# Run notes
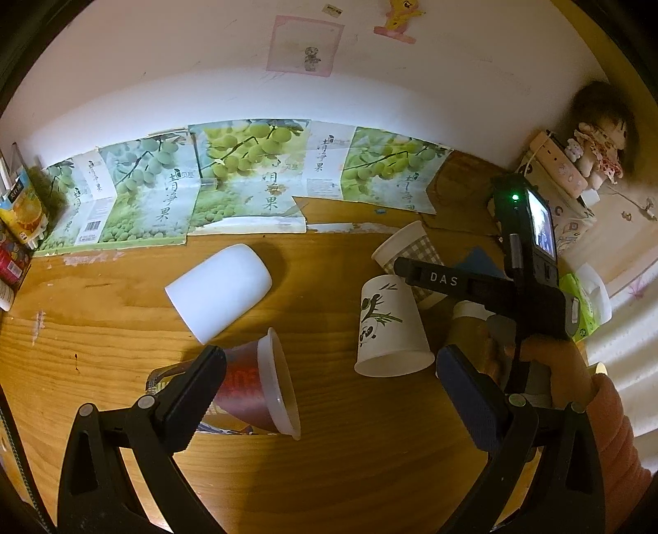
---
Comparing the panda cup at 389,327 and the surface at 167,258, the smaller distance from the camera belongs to the panda cup at 389,327.
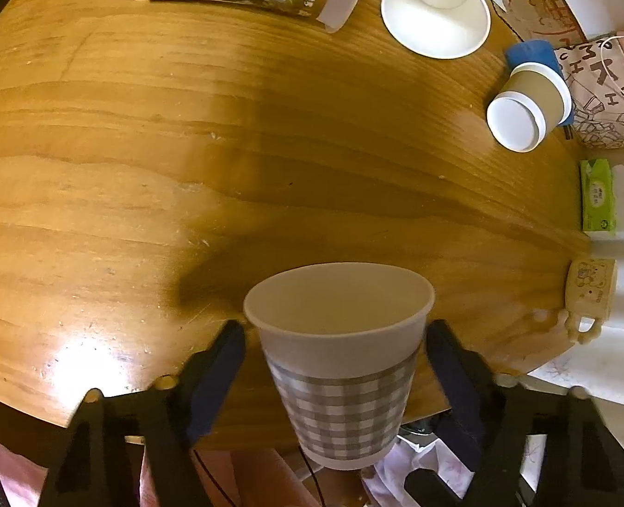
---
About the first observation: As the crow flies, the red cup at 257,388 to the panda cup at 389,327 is 0.116 meters.
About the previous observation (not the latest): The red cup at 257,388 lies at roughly 0.143 meters from the camera.
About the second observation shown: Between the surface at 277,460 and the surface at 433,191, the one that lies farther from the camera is the surface at 277,460.
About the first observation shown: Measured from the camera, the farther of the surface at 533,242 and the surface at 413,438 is the surface at 413,438.
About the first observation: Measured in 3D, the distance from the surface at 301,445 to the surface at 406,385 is 0.122 meters.
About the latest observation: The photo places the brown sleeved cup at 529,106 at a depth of 0.147 meters.
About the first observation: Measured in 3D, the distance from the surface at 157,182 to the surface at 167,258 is 0.138 meters.
